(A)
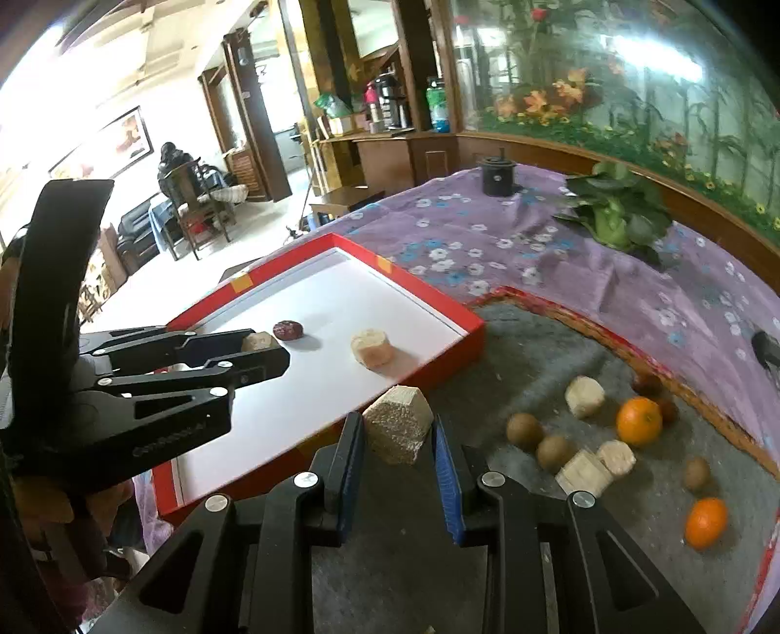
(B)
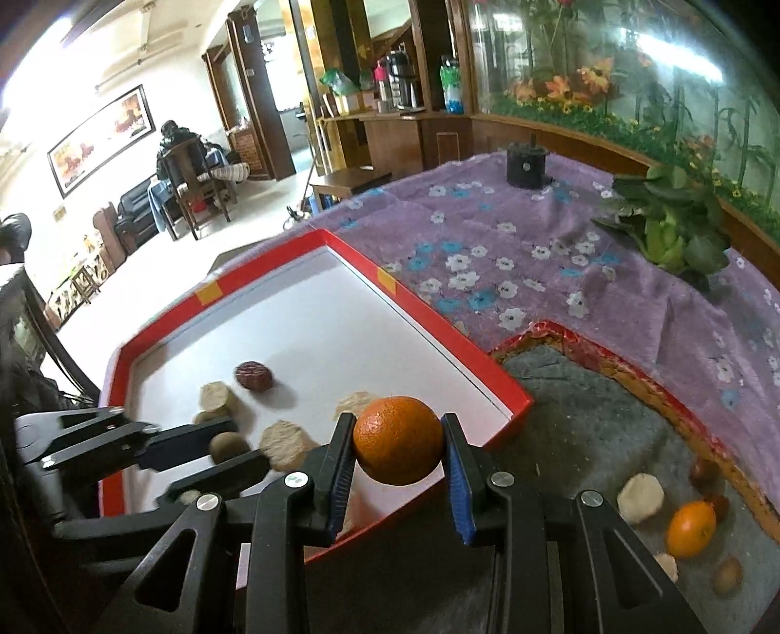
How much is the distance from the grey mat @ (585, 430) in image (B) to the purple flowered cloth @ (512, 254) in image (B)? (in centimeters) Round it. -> around 18 centimetres
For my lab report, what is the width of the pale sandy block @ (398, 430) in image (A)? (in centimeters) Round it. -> around 3 centimetres
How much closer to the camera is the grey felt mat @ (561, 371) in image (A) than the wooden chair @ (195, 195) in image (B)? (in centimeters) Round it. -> 194 centimetres
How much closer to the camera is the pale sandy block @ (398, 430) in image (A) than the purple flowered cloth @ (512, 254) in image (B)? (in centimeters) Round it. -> 15 centimetres
